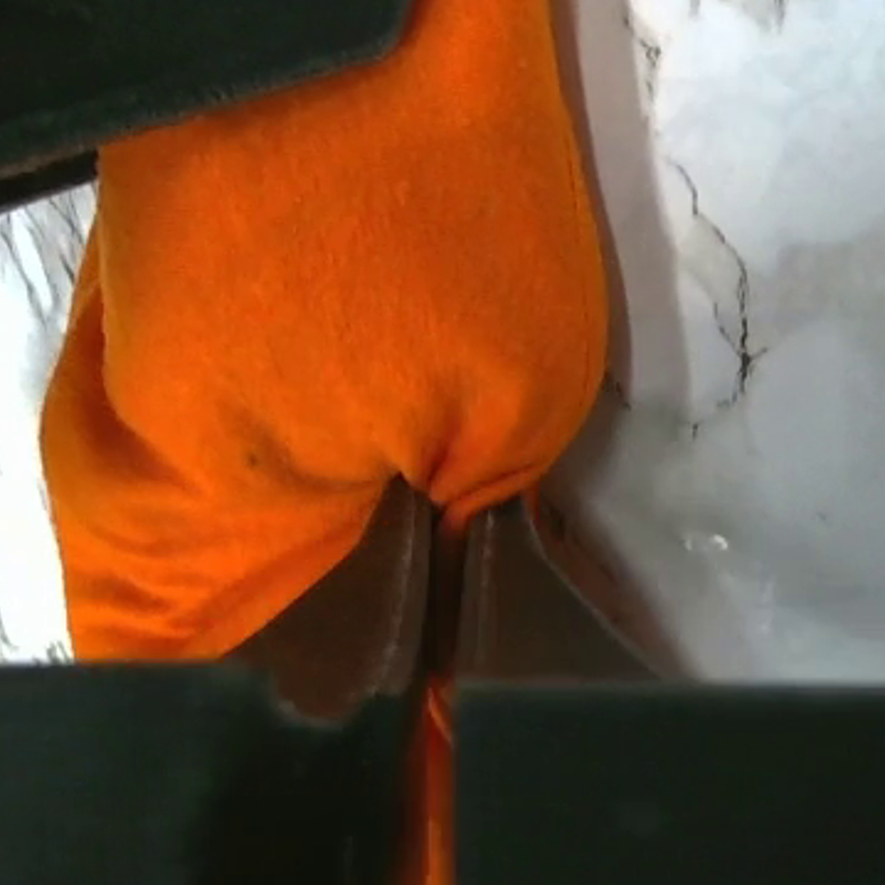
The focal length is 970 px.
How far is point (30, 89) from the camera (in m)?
0.09
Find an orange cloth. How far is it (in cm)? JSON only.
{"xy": [338, 294], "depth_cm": 11.9}
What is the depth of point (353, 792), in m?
0.06
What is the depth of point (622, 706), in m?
0.03
